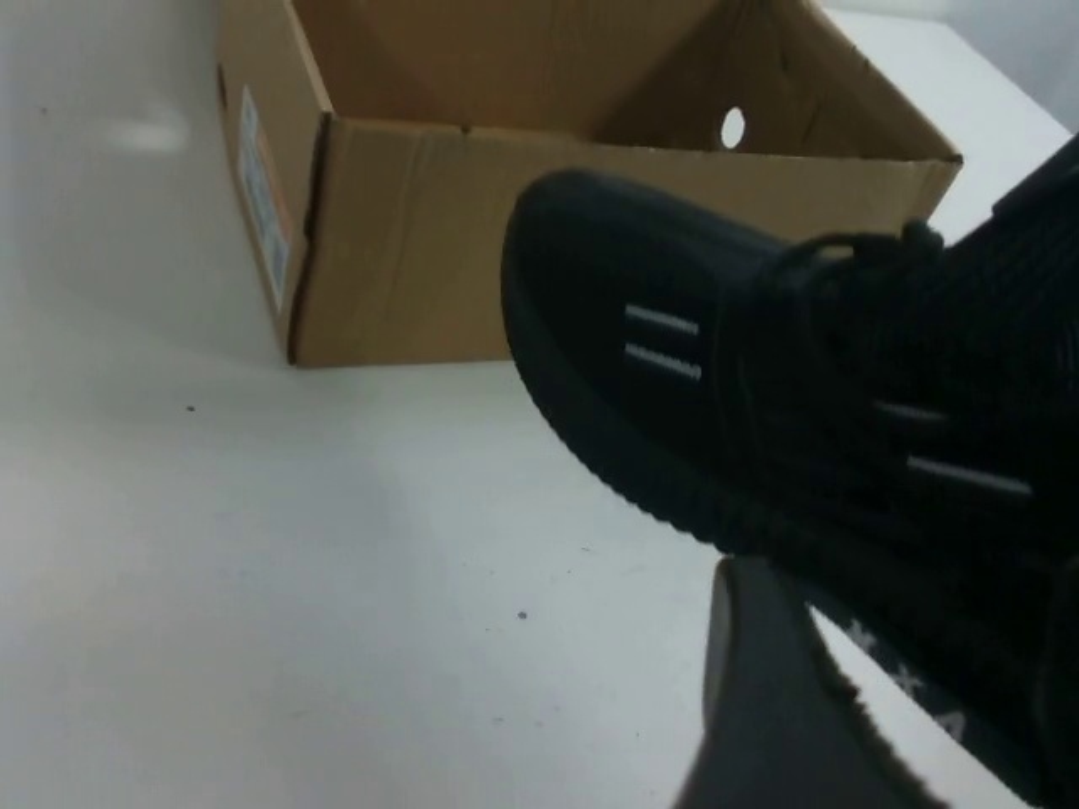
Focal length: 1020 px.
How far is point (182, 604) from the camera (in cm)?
35.8
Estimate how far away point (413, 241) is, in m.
0.411
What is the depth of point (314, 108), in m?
0.372
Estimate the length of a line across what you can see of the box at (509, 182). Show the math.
True size: about 34.3 cm
Edge pixels: (236, 182), (950, 182)
Size in the image = 950 - 236 = 714 px
